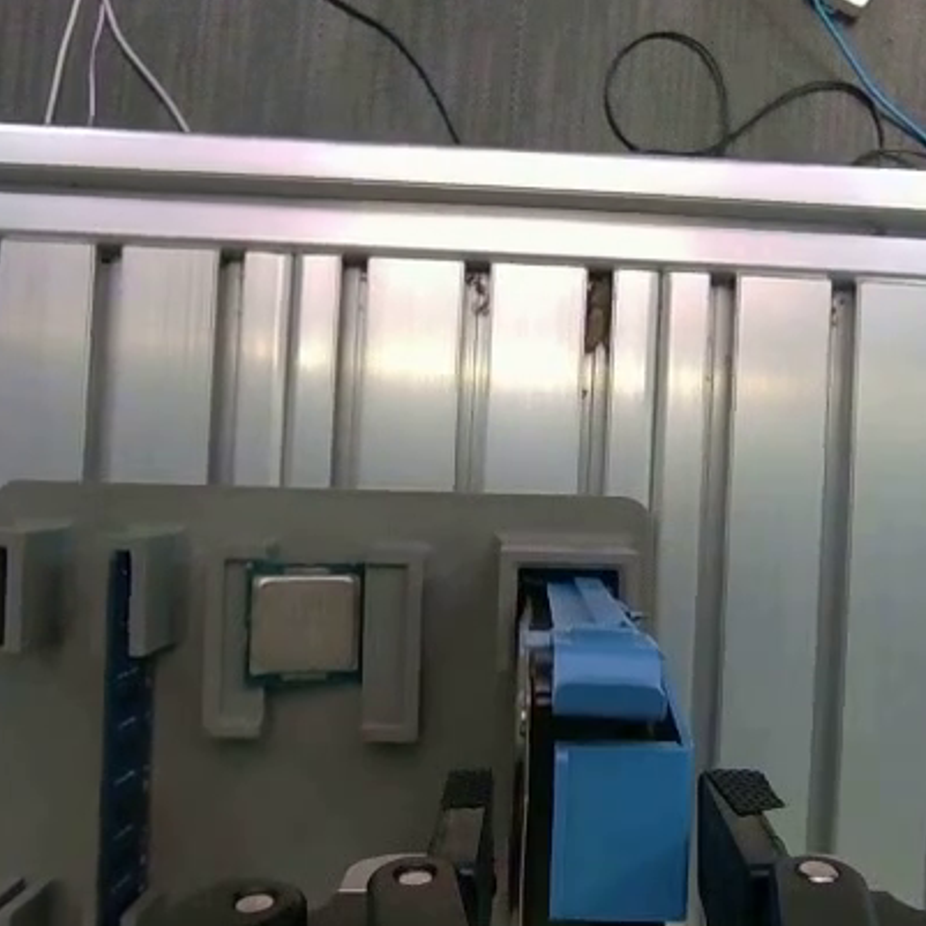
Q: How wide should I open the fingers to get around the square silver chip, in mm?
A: approx. 32 millimeters
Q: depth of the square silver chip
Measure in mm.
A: approx. 276 millimeters
